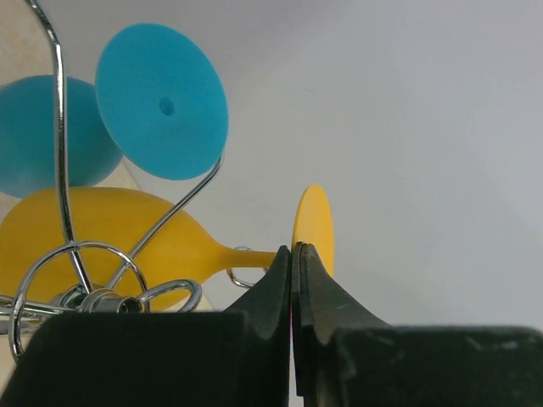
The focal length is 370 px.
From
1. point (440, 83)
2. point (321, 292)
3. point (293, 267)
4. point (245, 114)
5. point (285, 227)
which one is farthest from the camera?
point (285, 227)

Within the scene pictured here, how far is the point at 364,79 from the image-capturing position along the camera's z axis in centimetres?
42.4

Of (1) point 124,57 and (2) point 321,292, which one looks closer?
(2) point 321,292

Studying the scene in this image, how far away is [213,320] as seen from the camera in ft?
0.116

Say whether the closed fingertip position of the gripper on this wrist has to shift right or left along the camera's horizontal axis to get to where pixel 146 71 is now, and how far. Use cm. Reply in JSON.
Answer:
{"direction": "left", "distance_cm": 7.2}

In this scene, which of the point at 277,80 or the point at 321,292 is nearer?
the point at 321,292

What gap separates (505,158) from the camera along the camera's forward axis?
1.395 feet

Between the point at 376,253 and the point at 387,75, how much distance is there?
0.274 metres

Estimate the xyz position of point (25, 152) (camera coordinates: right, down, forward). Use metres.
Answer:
(-0.135, -0.028, 0.209)

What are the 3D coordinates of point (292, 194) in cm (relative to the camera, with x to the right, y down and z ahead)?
(3.2, -1.3, 54.6)

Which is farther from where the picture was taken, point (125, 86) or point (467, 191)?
point (467, 191)

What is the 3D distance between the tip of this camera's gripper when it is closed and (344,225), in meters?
0.414

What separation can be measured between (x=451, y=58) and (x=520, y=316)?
1.395ft

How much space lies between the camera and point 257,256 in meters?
0.189

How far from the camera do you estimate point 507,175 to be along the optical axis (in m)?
0.435

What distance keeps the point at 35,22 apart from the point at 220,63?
0.837ft

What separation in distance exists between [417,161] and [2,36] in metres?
0.530

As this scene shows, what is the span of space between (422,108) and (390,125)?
0.041 meters

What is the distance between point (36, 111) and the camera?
0.685 feet

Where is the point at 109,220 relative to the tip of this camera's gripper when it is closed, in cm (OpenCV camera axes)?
(-9.6, -1.1, 5.1)

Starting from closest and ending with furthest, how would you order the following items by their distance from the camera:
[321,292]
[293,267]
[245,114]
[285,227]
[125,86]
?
[321,292]
[293,267]
[125,86]
[245,114]
[285,227]

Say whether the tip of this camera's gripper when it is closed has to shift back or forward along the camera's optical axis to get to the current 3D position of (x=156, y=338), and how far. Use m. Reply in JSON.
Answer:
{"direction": "back", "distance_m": 0.115}

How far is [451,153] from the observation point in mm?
442

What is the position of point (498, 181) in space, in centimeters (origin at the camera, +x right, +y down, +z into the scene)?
(28.9, -2.8, 44.4)

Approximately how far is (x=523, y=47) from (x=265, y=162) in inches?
13.13

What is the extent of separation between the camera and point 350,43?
407mm

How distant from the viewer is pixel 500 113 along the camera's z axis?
0.399m
